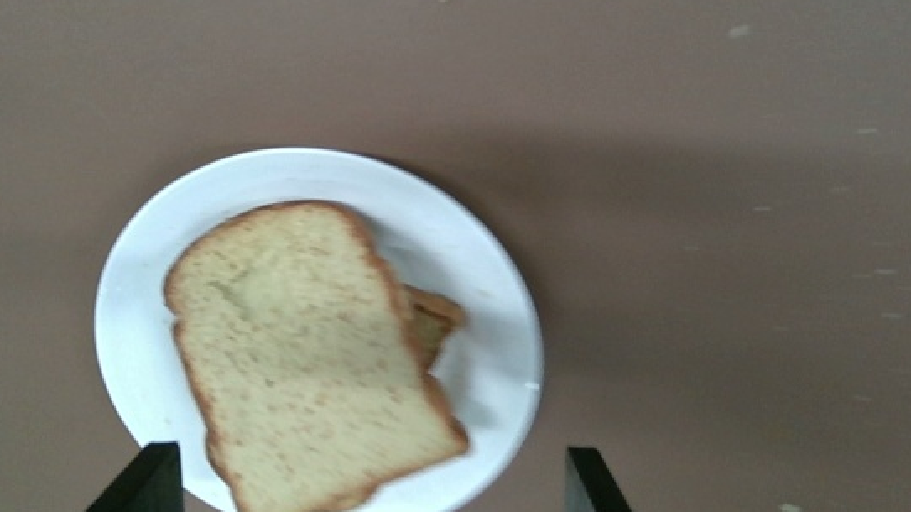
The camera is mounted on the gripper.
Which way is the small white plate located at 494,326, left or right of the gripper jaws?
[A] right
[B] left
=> [A] right
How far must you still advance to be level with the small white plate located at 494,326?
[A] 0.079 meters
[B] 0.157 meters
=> [B] 0.157 meters
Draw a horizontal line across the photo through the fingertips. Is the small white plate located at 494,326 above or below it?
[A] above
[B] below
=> [A] above
